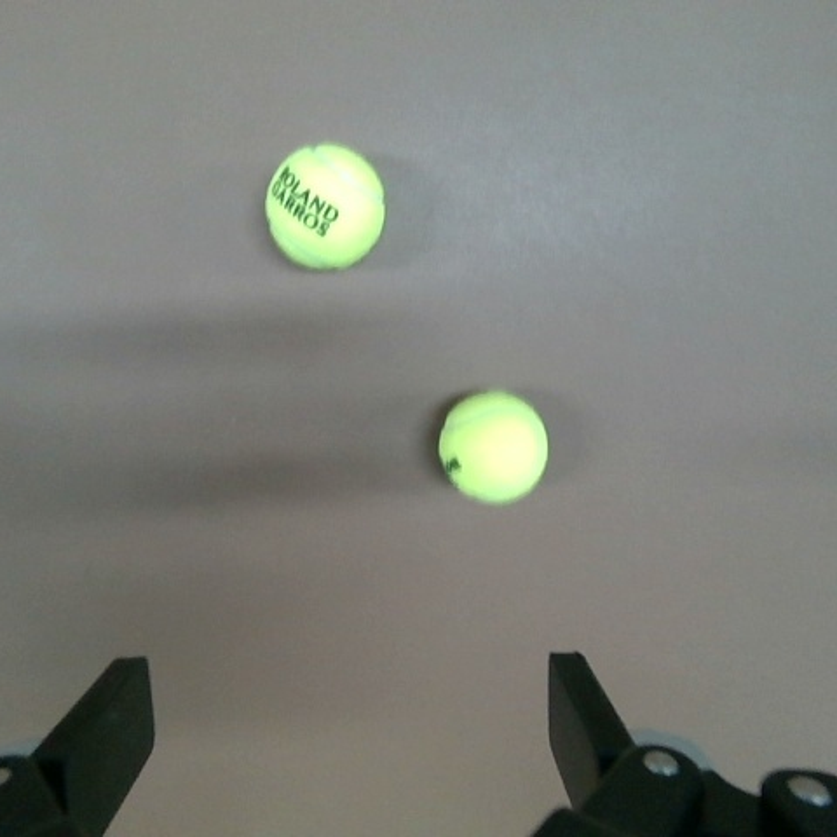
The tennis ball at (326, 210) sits 0.36 meters from the camera.
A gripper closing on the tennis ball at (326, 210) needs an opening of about 0.07 meters.
